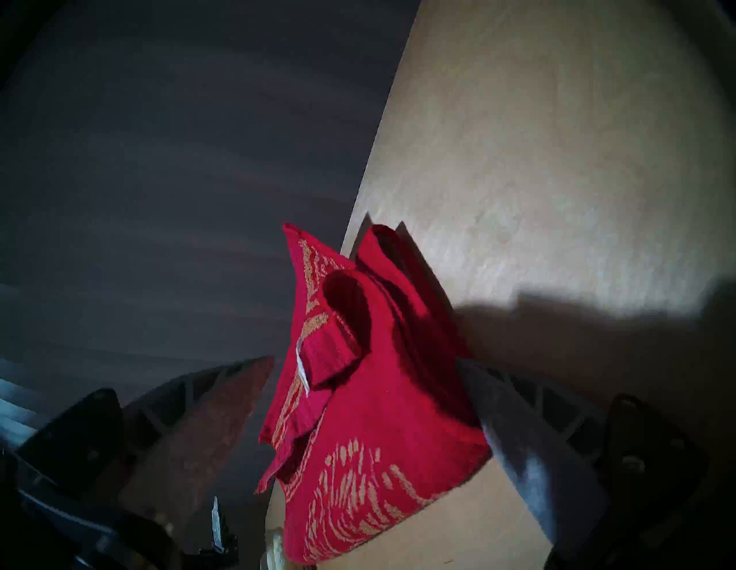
<question>Please report the distance between the lens and the spot at 191,310. (Unit: cm) Tell me briefly.</question>
<answer>Roughly 87.1 centimetres from the viewpoint.</answer>
<question>Please report the distance between the lens and the spot at 590,118. (Unit: cm) Tell me briefly.</question>
<answer>Roughly 7.9 centimetres from the viewpoint.</answer>
<question>Please report the distance between the lens and the spot at 514,447. (Unit: cm) Tell me briefly.</question>
<answer>Roughly 7.0 centimetres from the viewpoint.</answer>
